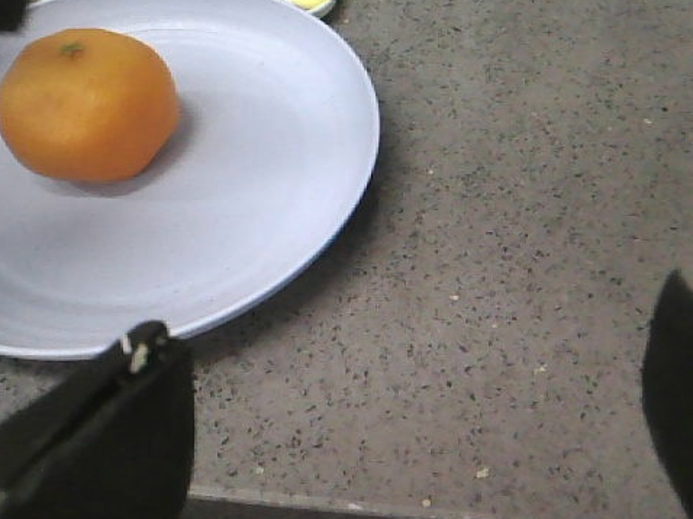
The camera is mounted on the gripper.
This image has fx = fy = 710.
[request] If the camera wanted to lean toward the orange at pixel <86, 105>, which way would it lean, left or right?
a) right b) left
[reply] b
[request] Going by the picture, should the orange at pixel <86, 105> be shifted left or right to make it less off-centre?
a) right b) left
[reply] a
